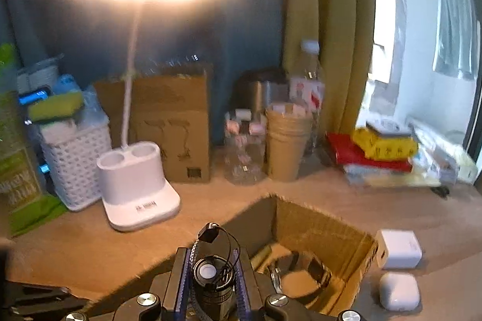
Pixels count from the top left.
> Measure the width of the white charger block near column 139, row 198 from the image.
(1) 16.1 cm (2) 9.4 cm
2
> Give an estimate of the distance between the white charger block near column 139, row 198 and the white basket near column 72, row 160.
(1) 10.9 cm (2) 5.3 cm
1
